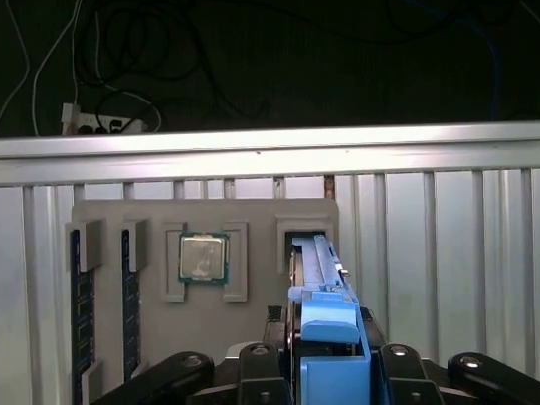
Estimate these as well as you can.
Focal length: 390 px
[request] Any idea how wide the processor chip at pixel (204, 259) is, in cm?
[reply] Around 3 centimeters across.
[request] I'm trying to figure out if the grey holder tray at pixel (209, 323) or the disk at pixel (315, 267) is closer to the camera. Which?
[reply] It's the disk.
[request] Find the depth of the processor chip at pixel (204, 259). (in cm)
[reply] 29 centimeters from the camera.
